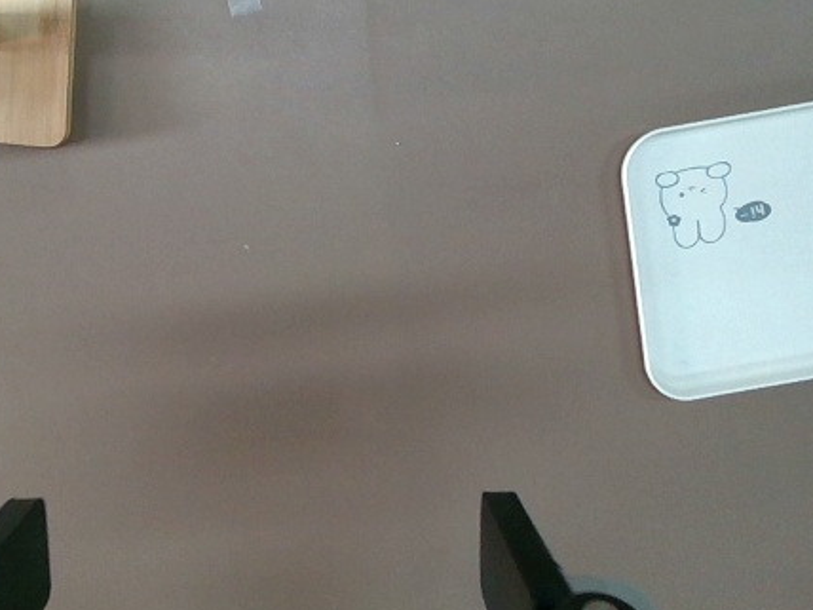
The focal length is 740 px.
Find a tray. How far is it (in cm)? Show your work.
Position in the image: (772, 221)
Edges: (762, 113), (806, 379)
Span in pixels = sqrt((806 - 762)^2 + (379 - 113)^2) = 270 px
Actual span: about 21.7 cm
Distance from the camera = focal length * actual span / span in pixels = 740 * 21.7 / 270 = 59.5 cm
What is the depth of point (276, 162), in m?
0.571
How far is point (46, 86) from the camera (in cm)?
55.6
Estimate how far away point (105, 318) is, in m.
0.586
